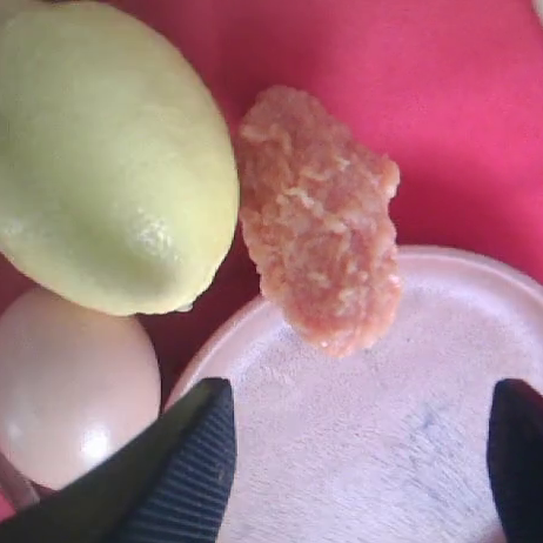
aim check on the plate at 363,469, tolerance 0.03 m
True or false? false
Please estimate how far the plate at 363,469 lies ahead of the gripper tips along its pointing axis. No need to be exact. 0.06 m
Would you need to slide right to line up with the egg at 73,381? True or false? false
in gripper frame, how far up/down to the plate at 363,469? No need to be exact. 0.06 m down
